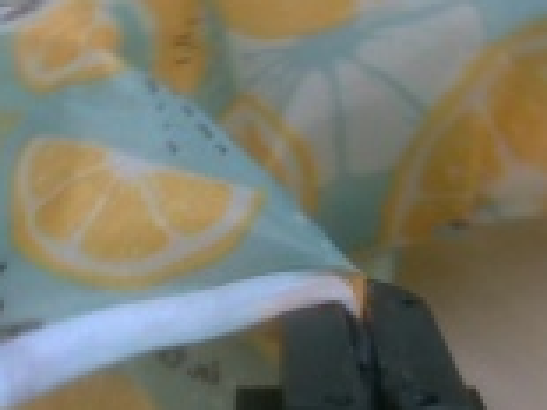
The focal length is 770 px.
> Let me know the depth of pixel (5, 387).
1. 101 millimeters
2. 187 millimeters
1
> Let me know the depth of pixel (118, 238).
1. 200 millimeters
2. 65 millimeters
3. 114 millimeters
3
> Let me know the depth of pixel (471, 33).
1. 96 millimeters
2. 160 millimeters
2
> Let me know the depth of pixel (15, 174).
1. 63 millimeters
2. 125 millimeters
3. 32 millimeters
2
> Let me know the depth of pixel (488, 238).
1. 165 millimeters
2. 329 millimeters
1
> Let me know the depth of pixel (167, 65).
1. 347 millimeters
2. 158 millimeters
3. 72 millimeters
2
